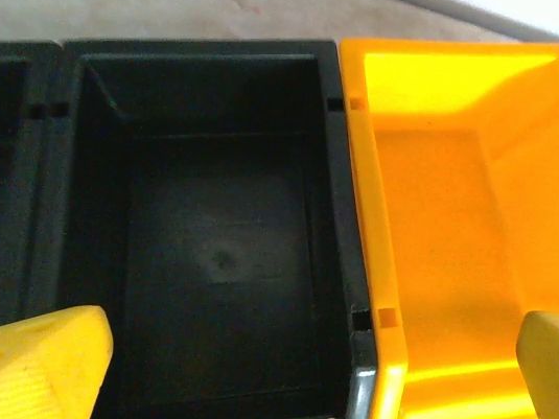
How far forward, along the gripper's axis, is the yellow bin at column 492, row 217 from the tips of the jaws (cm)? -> 14.8 centimetres from the fingertips.
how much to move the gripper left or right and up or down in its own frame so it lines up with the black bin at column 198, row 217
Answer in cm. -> The alignment correction needed for the black bin at column 198, row 217 in the gripper frame is 6.5 centimetres left and 4.8 centimetres down.
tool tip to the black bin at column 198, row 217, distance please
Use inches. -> Approximately 6.0 inches.
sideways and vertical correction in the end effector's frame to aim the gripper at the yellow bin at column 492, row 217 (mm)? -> Move the gripper 110 millimetres right and 60 millimetres down.
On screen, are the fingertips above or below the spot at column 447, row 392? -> In the photo, the fingertips are above the spot at column 447, row 392.
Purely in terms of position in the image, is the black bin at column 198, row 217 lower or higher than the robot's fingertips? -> In the image, the black bin at column 198, row 217 appears higher than the robot's fingertips.
